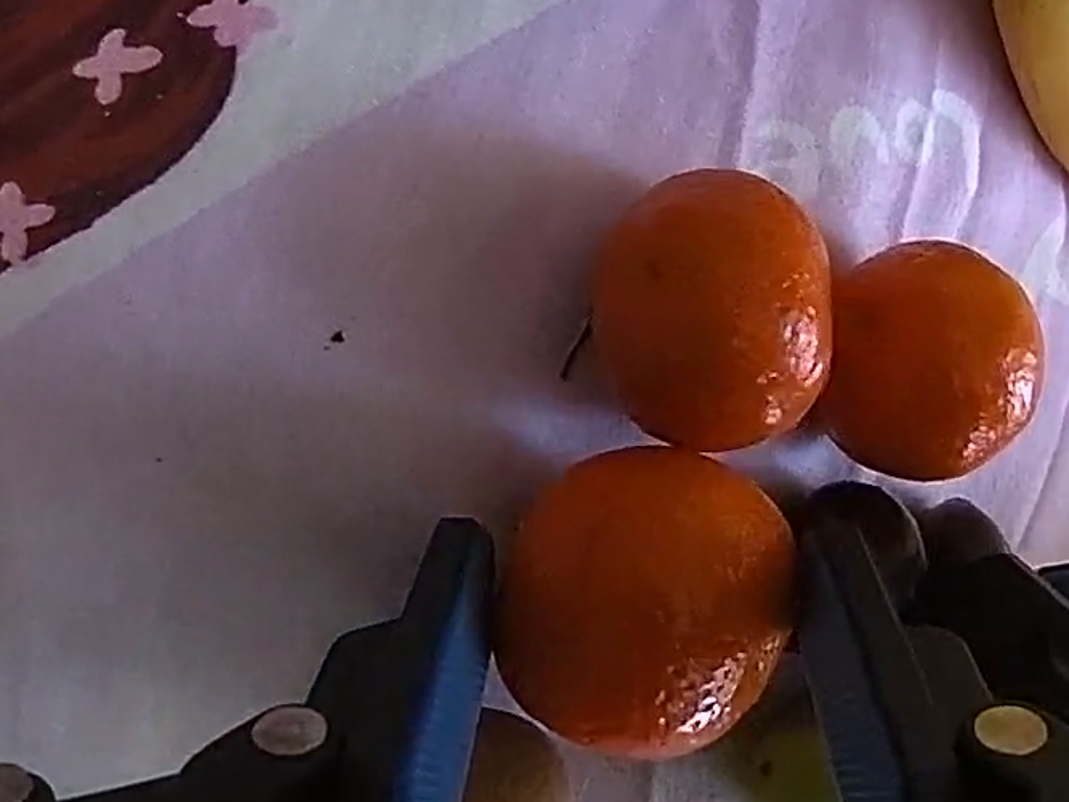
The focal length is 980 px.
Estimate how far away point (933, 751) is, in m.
0.079
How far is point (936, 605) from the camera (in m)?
0.142
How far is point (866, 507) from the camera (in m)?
0.146
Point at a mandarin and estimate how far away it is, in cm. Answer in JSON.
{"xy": [645, 594], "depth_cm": 11.0}
